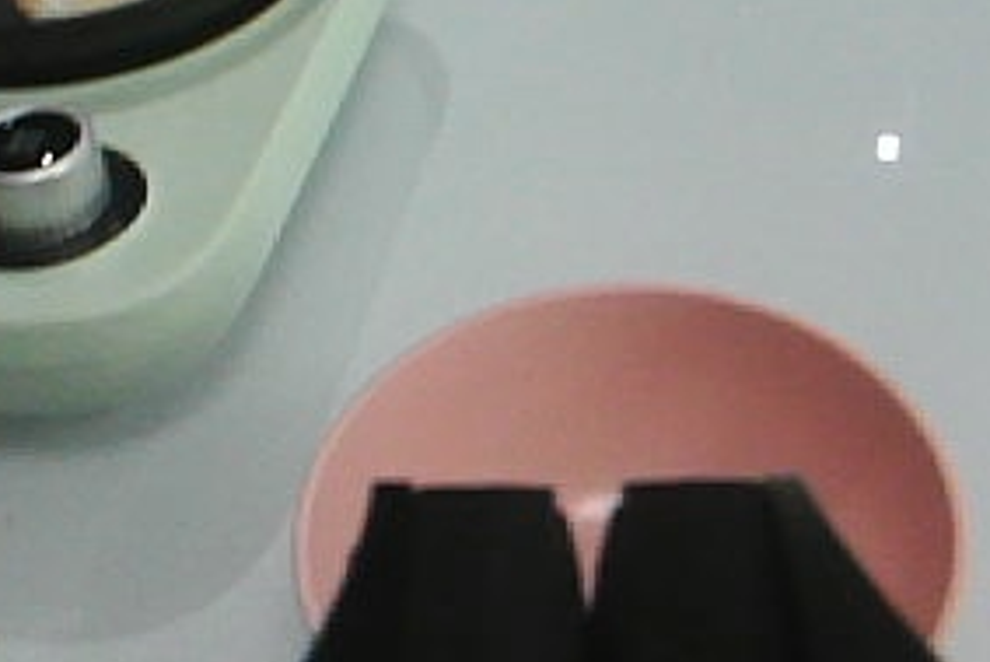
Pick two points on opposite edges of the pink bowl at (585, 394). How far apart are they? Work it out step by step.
Physical span ≈ 13.1 cm
Edge pixels: (325, 451), (944, 465)
Apparent span = √((944 - 325)² + (465 - 451)²) = 619 px
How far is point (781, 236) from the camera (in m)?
0.51
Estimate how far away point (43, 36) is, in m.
0.47
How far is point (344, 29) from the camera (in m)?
0.51
